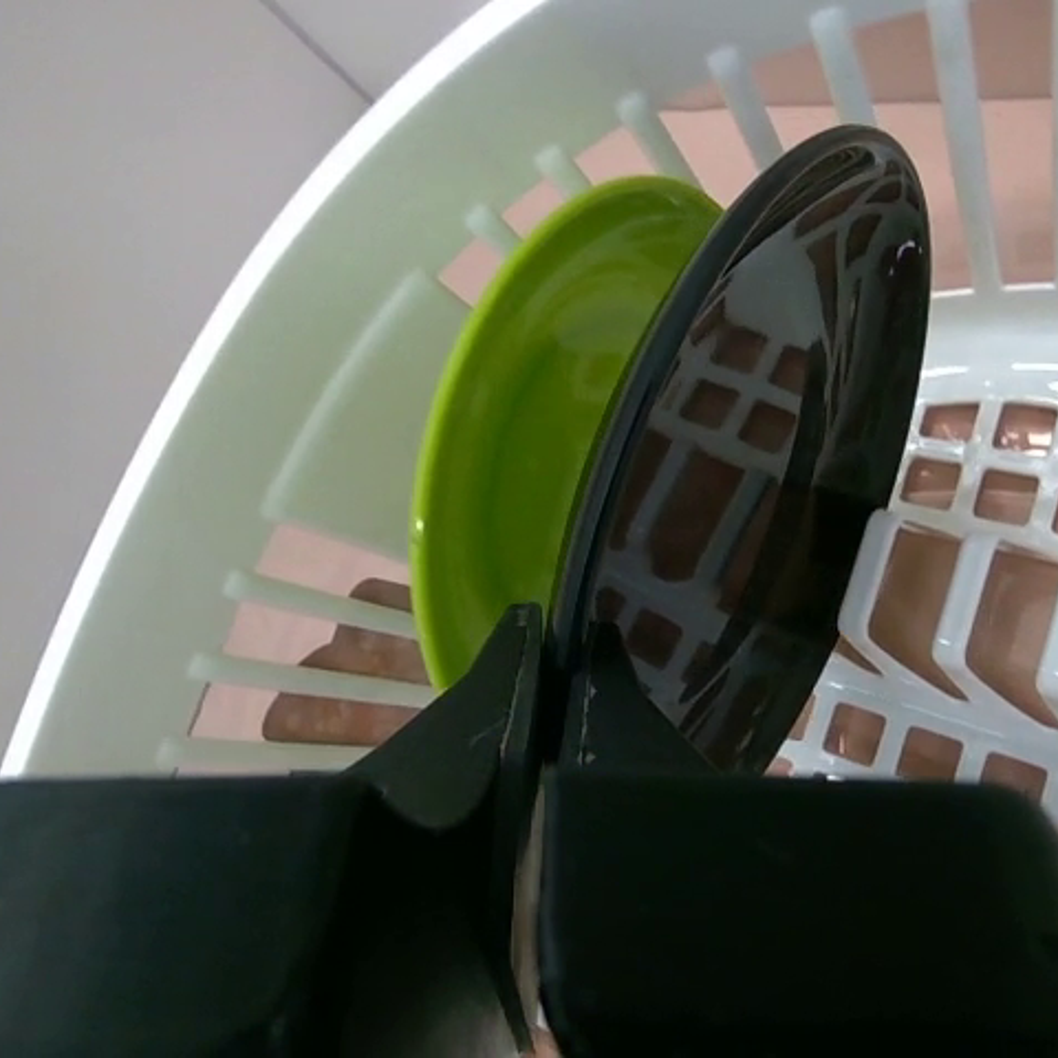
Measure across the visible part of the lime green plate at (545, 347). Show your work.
Real size: about 10.9 cm
Edges: (423, 652), (631, 178)
Size in pixels = sqrt((631 - 423)^2 + (652 - 178)^2) = 518 px
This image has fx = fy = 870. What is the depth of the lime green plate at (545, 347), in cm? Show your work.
Depth = focal length * real size / size in pixels = 870 * 10.9 / 518 = 18.3 cm
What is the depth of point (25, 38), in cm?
31.5
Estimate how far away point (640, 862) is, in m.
0.032
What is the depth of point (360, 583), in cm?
24.4
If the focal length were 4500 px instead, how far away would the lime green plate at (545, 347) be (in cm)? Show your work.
Depth = focal length * real size / size in pixels = 4500 * 10.9 / 518 = 94.7 cm
